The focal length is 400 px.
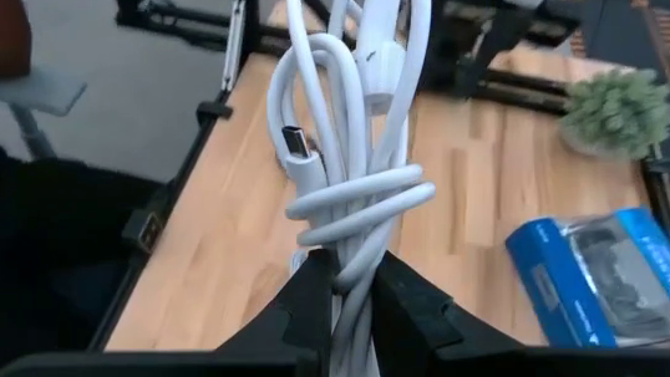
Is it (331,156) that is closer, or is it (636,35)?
(331,156)

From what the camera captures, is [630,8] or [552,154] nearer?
[552,154]

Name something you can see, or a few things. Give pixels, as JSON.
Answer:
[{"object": "white cable", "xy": [346, 132]}]

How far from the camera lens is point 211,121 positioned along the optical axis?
0.69 meters

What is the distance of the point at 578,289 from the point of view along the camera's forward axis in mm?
503

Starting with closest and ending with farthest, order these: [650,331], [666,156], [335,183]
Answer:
[335,183], [650,331], [666,156]

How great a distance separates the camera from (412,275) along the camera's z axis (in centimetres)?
8.8

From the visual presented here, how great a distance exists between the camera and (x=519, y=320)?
1.785 feet

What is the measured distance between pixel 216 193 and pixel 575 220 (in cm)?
51.7

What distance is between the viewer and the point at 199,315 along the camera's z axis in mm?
502

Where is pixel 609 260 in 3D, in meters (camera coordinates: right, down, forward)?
(0.356, 0.094, 0.534)

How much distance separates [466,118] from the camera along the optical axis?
748 millimetres

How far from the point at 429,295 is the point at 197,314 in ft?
1.60

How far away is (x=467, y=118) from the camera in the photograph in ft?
2.46

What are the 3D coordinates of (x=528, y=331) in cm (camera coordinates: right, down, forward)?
(25.5, 18.9, 53.7)

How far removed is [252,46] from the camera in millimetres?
790

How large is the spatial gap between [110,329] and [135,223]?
0.13m

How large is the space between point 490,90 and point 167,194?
1.990ft
